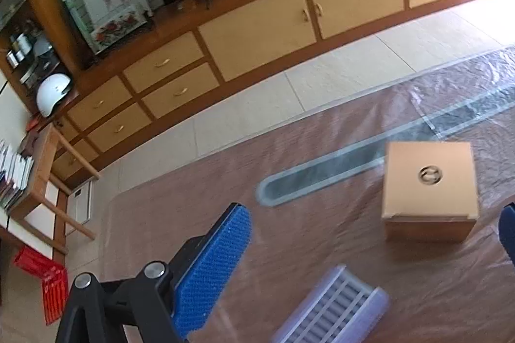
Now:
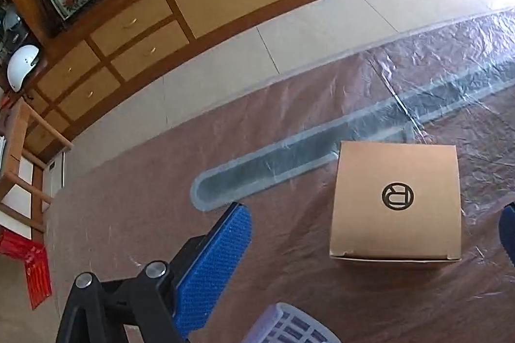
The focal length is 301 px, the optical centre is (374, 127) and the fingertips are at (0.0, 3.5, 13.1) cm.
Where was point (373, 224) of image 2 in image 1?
[412, 195]
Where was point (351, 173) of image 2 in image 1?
[395, 163]
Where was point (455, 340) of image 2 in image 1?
[480, 302]
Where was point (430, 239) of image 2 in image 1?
[455, 203]
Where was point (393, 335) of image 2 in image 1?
[428, 298]
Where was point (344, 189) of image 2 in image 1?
[393, 173]
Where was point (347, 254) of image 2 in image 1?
[395, 215]
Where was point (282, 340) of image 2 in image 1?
[336, 303]
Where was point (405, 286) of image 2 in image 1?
[436, 257]
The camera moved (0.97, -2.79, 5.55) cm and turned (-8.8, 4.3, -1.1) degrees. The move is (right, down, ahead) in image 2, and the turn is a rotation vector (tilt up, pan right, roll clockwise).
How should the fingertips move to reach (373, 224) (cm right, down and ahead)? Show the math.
In image 1: (412, 195)
Lens distortion: small
With the camera's turn undone = (412, 195) rotated by (8.8, -4.3, 1.1) degrees = (388, 148)
Parallax in y = 148 − 224 = -76 px
Pixels from centre = 148 − 127 = 21 px
Depth = (focal length × move down − pixels from centre × move ahead) ÷ parallax = (301 × (-2.79) − 21 × 5.55) ÷ (-76) = (-839.79 − 116.55) ÷ (-76) = -956.34 ÷ (-76) = 12.6 cm
Right of the camera = (x − centre x) × depth ÷ focal length = (373 − 374) × 12.6 ÷ 301 = 0.0 cm
Down from the camera = (y − centre y) × depth ÷ focal length = (224 − 127) × 12.6 ÷ 301 = 4.1 cm
From the fingertips = (right, down, depth) − fingertips = (0.0, 4.1, 12.6) − (0.0, 3.5, 13.1) = (0.0, 0.6, -0.5) cm
If I closed now, would that point be between the fingertips? yes
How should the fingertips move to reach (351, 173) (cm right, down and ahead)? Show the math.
In image 1: (395, 163)
Lens distortion: small
With the camera's turn undone = (395, 163) rotated by (8.8, -4.3, 1.1) degrees = (372, 117)
Parallax in y = 117 − 173 = -56 px
Pixels from centre = 117 − 127 = -10 px
Depth = (focal length × move down − pixels from centre × move ahead) ÷ parallax = (301 × (-2.79) − (-10) × 5.55) ÷ (-56) = (-839.79 − (-55.5)) ÷ (-56) = -784.29 ÷ (-56) = 14.0 cm
Right of the camera = (x − centre x) × depth ÷ focal length = (351 − 374) × 14.0 ÷ 301 = -1.1 cm
Down from the camera = (y − centre y) × depth ÷ focal length = (173 − 127) × 14.0 ÷ 301 = 2.1 cm
From the fingertips = (right, down, depth) − fingertips = (-1.1, 2.1, 14.0) − (0.0, 3.5, 13.1) = (-1.1, -1.4, 0.9) cm
If I closed now, would that point be between the fingertips? maybe
